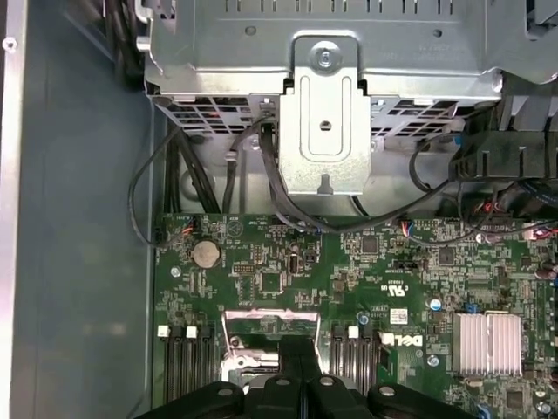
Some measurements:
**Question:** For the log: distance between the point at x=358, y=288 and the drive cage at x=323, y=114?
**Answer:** 13.8 cm.

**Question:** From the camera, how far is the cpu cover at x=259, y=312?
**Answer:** 26.0 cm.

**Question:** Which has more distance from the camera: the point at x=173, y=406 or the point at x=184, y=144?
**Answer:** The point at x=184, y=144.

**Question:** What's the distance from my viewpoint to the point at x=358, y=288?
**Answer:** 26.0 cm.

